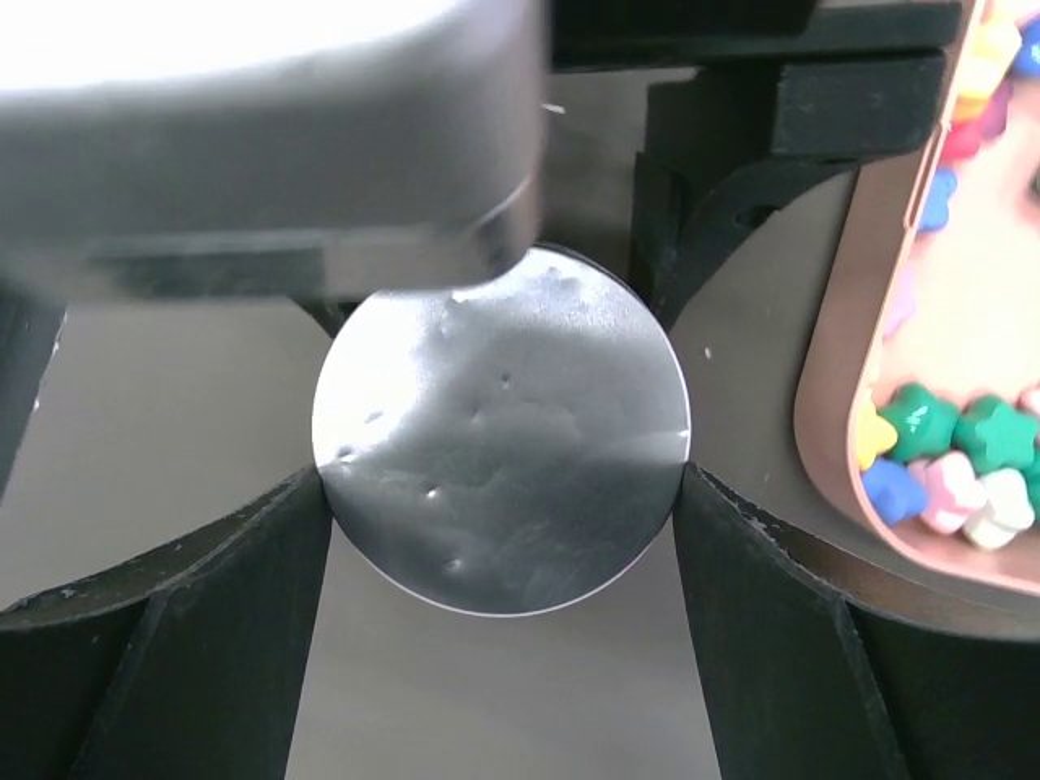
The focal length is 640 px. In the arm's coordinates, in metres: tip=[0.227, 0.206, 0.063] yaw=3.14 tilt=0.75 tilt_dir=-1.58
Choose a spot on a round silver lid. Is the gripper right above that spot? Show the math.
Round silver lid: at (499, 434)
Going straight down, the gripper lands at: (504, 481)
Error right in the image ≈ -0.001 m
Error up in the image ≈ 0.013 m
Image right, in the arm's axes = (cos(yaw), sin(yaw)) = (cos(3.14), sin(3.14)) = (-1.000, 0.002)
Image up, in the arm's axes = (-sin(yaw), cos(yaw)) = (-0.002, -1.000)
Move = error right × image right + error up × image up = -0.001 × (-1.000, 0.002) + 0.013 × (-0.002, -1.000) = (0.001, -0.013) m
Target = tip + move = (0.227, 0.206) + (0.001, -0.013) = (0.228, 0.193) m
Distance to move = √(0.001² + (-0.013)²) = 0.013 m
Lined up (within 0.02 m)? 0.013 < 0.02, so yes
